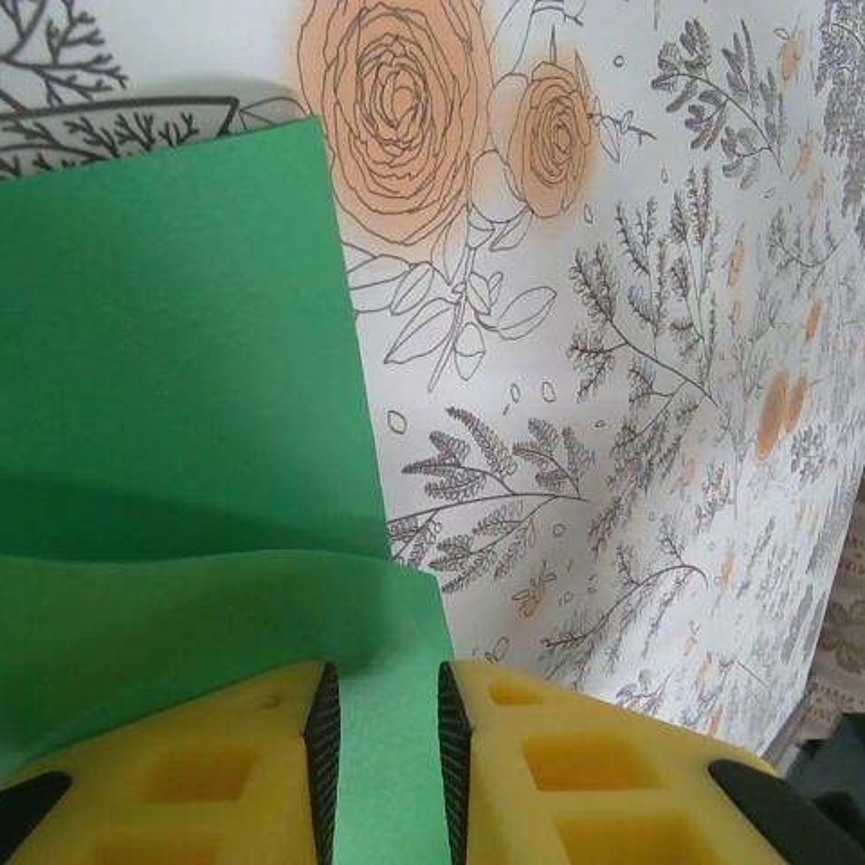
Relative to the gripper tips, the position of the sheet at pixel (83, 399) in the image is higher.
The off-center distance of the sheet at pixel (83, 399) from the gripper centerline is 3.1 cm to the left.
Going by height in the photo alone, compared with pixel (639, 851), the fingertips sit higher.
